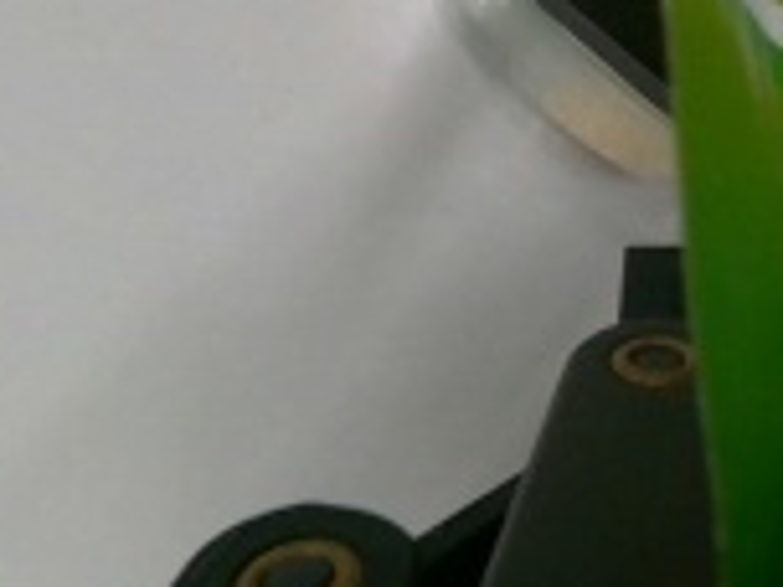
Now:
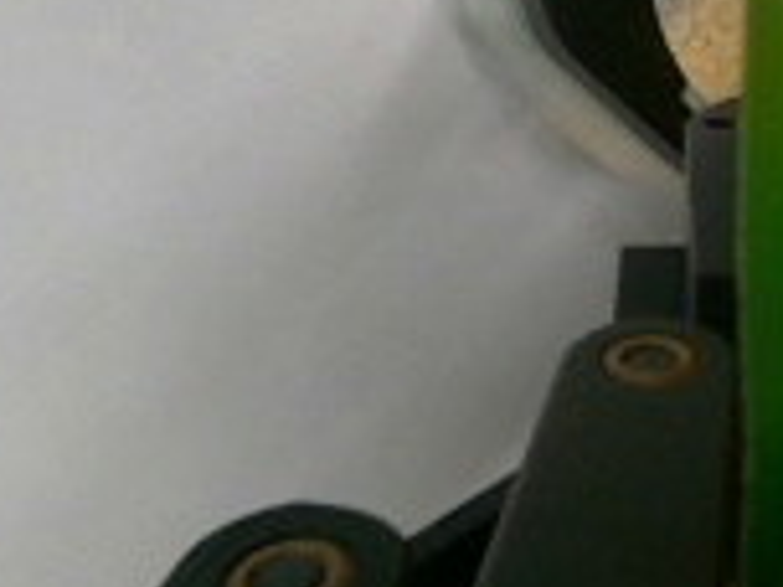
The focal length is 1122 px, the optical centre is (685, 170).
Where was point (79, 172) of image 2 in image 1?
[94, 180]
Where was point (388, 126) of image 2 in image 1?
[395, 131]
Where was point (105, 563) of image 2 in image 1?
[118, 581]
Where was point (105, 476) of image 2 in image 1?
[118, 489]
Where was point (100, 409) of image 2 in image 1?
[113, 419]
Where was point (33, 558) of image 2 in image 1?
[45, 576]
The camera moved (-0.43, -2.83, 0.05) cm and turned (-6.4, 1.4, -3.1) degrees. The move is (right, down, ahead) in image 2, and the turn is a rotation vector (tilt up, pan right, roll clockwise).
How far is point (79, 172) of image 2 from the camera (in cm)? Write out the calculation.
In image 1: (94, 180)
Lens distortion: small
Corrected for the turn = (94, 180) rotated by (6.4, -1.4, 3.1) degrees = (58, 20)
Disparity in y = 20 - 172 = -152 px
Pixels from centre = 20 - 170 = -150 px
Depth = (focal length · move down - pixels from centre · move ahead) / disparity = (1122 · (-2.83) - (-150) · 0.05) / (-152) = (-3175.26 - (-7.5)) / (-152) = -3167.76 / (-152) = 20.8 cm
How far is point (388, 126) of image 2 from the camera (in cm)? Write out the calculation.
In image 1: (395, 131)
Lens distortion: small
Corrected for the turn = (395, 131) rotated by (6.4, -1.4, 3.1) degrees = (368, -13)
Disparity in y = -13 - 126 = -139 px
Pixels from centre = -13 - 170 = -183 px
Depth = (focal length · move down - pixels from centre · move ahead) / disparity = (1122 · (-2.83) - (-183) · 0.05) / (-139) = (-3175.26 - (-9.15)) / (-139) = -3166.11 / (-139) = 22.8 cm
